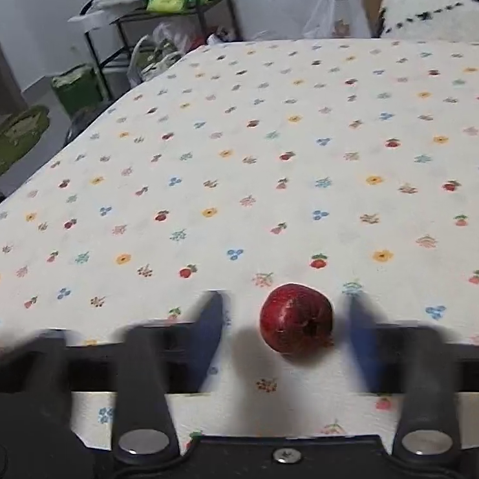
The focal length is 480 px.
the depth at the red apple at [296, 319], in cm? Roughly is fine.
The camera is 15 centimeters from the red apple at [296, 319].
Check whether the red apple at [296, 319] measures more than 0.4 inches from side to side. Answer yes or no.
Yes.
